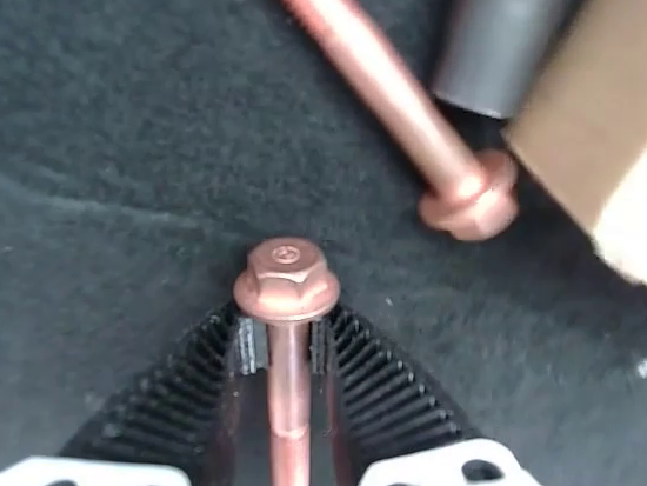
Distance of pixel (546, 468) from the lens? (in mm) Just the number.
152
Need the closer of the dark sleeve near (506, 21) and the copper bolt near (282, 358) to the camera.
dark sleeve
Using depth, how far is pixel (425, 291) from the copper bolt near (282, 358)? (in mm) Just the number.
35
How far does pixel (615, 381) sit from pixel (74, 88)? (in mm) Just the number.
139
